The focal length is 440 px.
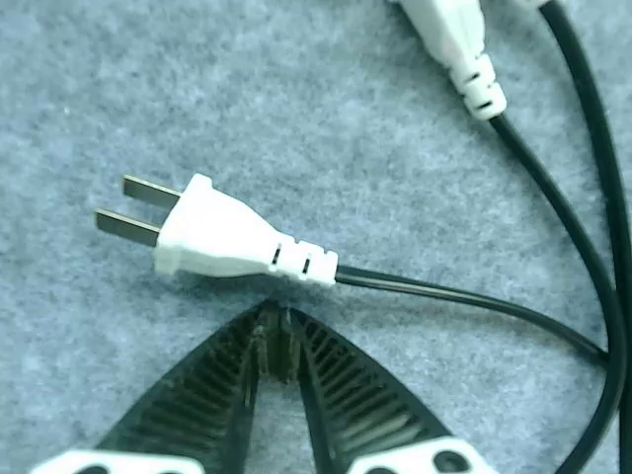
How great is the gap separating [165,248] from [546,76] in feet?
0.444

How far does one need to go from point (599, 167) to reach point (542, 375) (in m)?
0.077

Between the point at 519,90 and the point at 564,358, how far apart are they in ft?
0.319

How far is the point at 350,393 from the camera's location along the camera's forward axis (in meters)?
0.094

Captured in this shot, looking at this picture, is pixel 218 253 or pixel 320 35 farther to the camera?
pixel 320 35

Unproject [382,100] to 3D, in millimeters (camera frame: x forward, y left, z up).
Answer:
(150, -18, 46)

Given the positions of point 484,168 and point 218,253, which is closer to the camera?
point 218,253

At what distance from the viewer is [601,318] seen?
16.2 centimetres

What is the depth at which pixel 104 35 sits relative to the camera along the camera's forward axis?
14.3 cm

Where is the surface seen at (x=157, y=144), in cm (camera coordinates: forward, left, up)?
(14.8, 5.6, 3.1)

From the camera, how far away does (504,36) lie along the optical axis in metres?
0.149

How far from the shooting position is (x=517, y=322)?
16.0cm

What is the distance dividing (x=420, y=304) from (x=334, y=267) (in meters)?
0.042

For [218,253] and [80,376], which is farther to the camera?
[80,376]

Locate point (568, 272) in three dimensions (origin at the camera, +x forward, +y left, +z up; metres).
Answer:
(0.160, -0.086, -0.012)

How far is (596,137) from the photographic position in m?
0.154

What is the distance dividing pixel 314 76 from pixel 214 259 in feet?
0.228

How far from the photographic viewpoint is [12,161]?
146mm

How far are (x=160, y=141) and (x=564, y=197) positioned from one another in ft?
0.451

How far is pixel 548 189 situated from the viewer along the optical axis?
5.99 inches

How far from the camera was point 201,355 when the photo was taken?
10.2cm
